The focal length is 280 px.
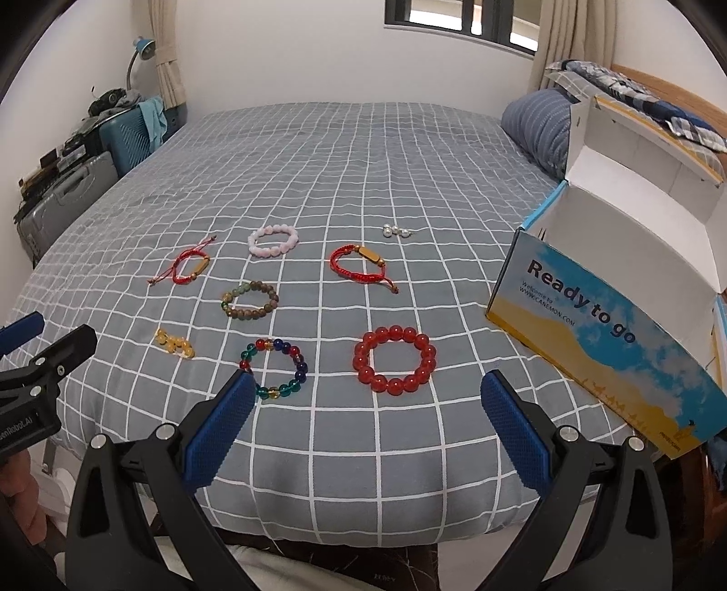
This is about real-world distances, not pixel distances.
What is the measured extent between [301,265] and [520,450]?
0.990 feet

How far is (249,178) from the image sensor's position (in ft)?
1.783

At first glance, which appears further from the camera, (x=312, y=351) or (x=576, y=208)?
(x=576, y=208)

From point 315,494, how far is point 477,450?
0.418 ft

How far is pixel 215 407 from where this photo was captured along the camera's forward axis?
0.076 m

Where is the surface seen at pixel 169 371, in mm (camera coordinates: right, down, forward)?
(-200, 74, 217)

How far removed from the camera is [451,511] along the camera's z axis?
0.501ft

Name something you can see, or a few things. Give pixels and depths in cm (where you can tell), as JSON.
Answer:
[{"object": "small pearl earrings", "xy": [398, 231], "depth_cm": 38.6}, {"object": "pink bead bracelet", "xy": [274, 241]}, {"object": "brown bead bracelet", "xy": [250, 300]}, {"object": "multicolour bead bracelet", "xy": [276, 367]}, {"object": "yellow beads", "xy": [175, 344], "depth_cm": 23.9}, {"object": "open box", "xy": [605, 318], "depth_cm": 17.8}]

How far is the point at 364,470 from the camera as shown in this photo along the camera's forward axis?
0.175m

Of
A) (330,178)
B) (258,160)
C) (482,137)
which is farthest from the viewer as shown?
(482,137)

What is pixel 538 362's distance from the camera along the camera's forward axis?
0.806ft

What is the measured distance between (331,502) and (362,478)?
29mm

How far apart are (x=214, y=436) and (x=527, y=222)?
26.4 centimetres

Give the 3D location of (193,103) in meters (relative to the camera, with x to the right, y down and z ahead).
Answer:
(-0.879, -0.947, 0.922)

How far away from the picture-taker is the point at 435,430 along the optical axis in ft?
0.643

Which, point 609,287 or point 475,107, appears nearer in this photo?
point 609,287

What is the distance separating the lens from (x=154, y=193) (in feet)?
1.683

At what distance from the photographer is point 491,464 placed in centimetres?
17.4
